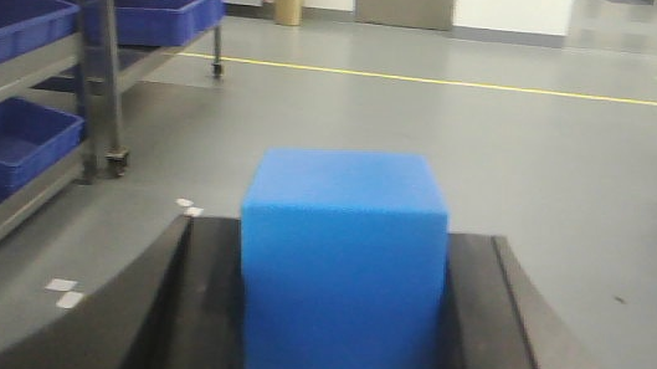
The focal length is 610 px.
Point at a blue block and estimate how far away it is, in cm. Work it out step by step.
Pixel: (344, 227)
Edges: (242, 265), (444, 273)
Span in pixels = √((444 - 242)² + (273 - 265)²) = 202 px
Actual span ≈ 3.2 cm
Depth = focal length · actual span / span in pixels = 610 · 3.2 / 202 = 9.7 cm
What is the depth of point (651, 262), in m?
2.009
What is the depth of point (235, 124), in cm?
294.6
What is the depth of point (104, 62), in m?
2.306
